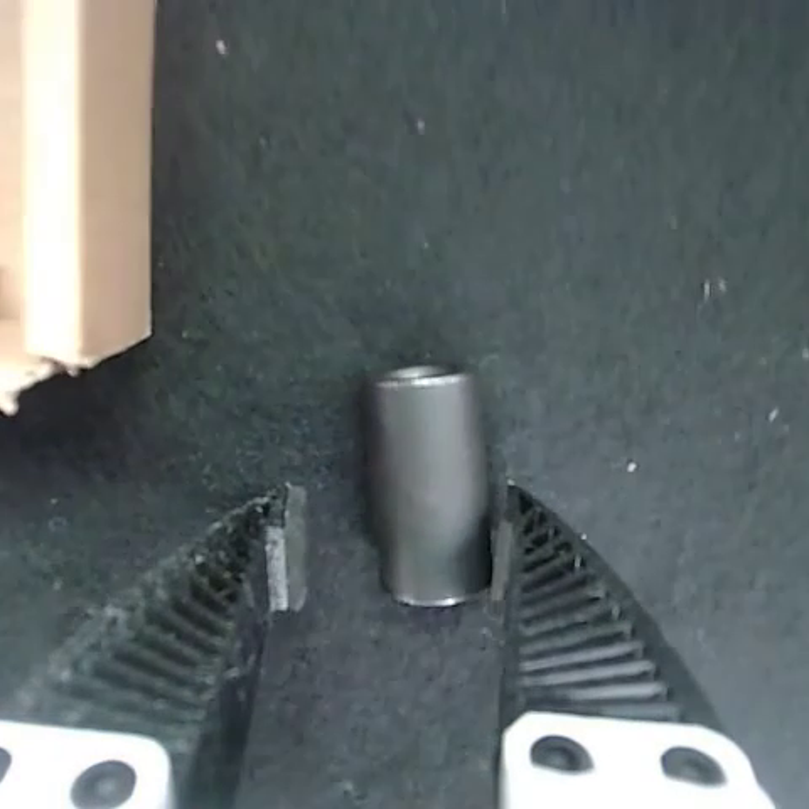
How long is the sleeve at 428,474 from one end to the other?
The physical length of the sleeve at 428,474 comes to roughly 1.7 inches.
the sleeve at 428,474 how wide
The sleeve at 428,474 is roughly 0.8 inches across.
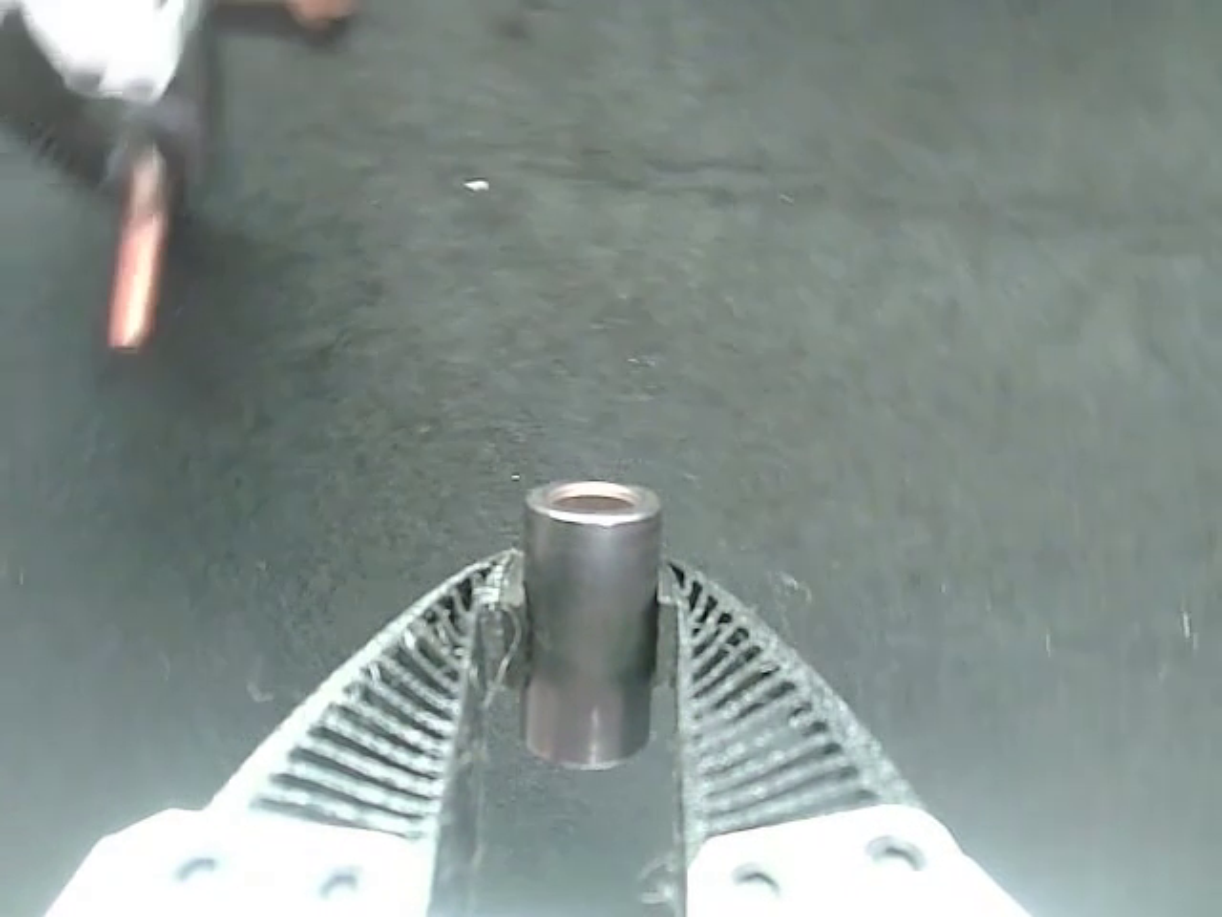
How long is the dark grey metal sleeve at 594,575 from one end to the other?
The physical length of the dark grey metal sleeve at 594,575 comes to roughly 1.5 inches.
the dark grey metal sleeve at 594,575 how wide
The dark grey metal sleeve at 594,575 is roughly 0.7 inches across.
